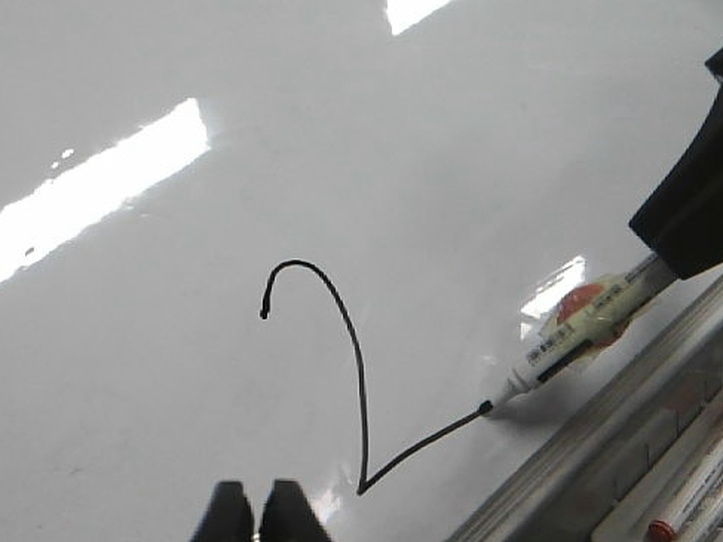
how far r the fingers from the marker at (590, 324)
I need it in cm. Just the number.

24.1

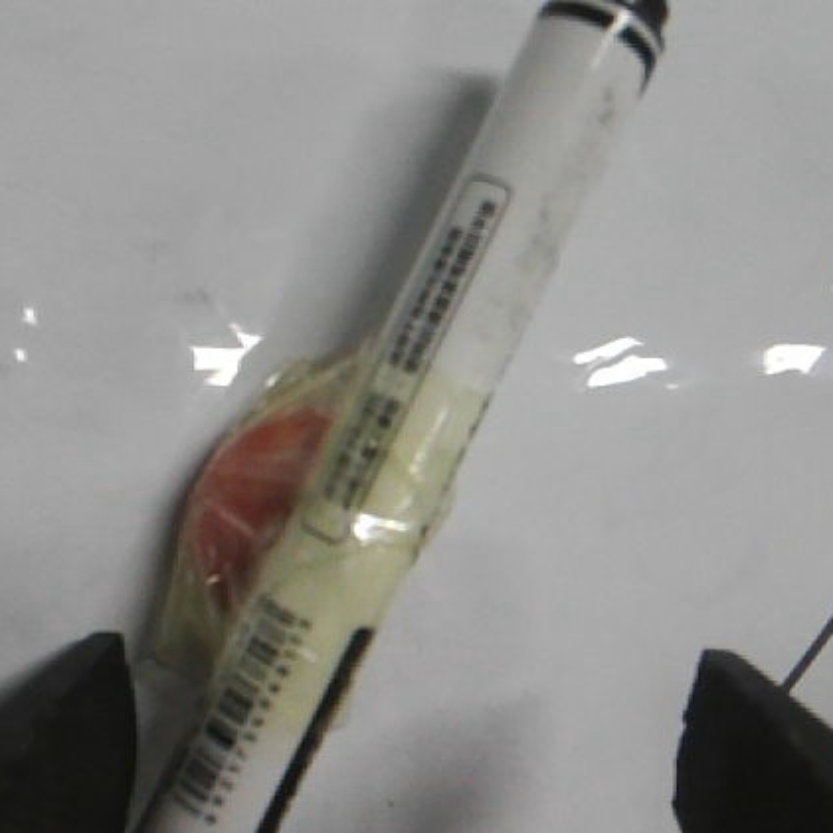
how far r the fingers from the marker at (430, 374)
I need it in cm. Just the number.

4.2

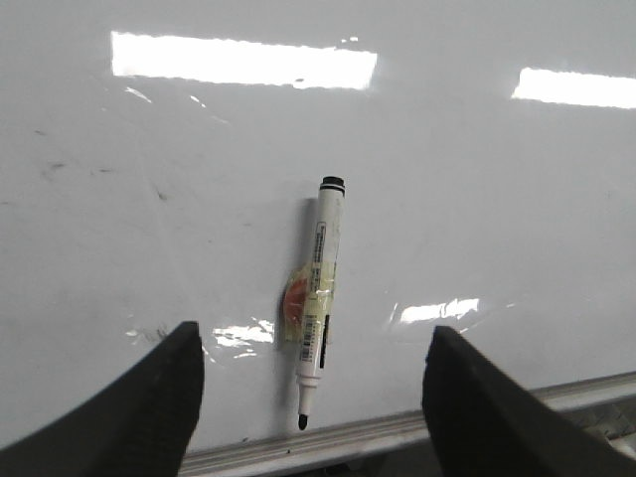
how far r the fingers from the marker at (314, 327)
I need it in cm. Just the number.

15.3

